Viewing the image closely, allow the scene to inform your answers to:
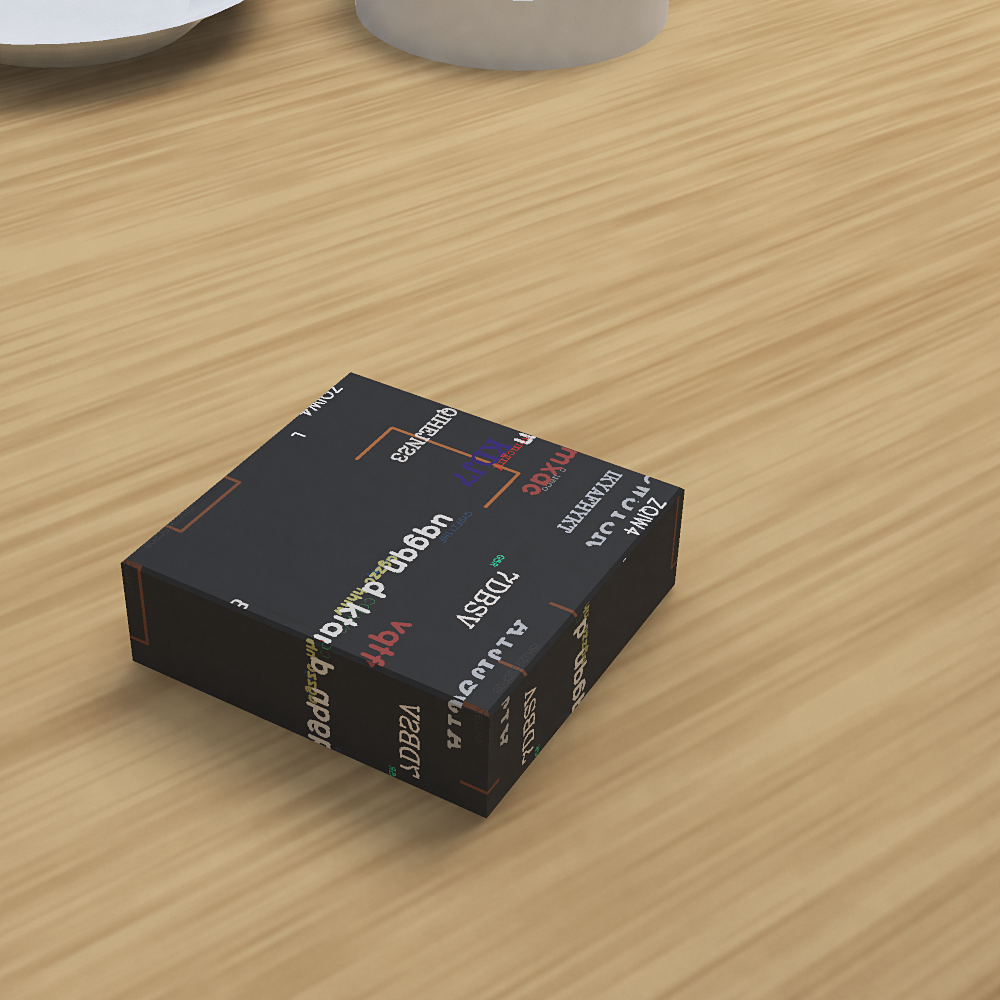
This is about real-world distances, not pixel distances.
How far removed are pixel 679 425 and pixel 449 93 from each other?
0.194 m

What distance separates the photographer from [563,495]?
38.1cm

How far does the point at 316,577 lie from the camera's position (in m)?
0.358

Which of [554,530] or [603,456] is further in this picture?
[603,456]

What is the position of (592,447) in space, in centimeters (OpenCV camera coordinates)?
(2.2, -1.2, 44.2)

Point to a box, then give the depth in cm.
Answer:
(407, 586), 35.7 cm

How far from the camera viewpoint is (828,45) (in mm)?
634

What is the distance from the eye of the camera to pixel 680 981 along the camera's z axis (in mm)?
317

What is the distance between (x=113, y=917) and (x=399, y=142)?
0.305m

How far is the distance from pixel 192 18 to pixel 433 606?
0.303 metres

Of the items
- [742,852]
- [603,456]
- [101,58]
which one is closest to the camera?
[742,852]

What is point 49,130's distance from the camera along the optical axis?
0.568 meters

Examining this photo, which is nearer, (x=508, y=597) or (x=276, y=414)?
(x=508, y=597)

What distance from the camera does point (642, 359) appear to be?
1.552ft

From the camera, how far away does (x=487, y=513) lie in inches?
14.79

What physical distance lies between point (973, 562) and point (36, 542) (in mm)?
205

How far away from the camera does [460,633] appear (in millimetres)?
346

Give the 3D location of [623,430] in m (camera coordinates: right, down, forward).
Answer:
(0.030, -0.017, 0.447)
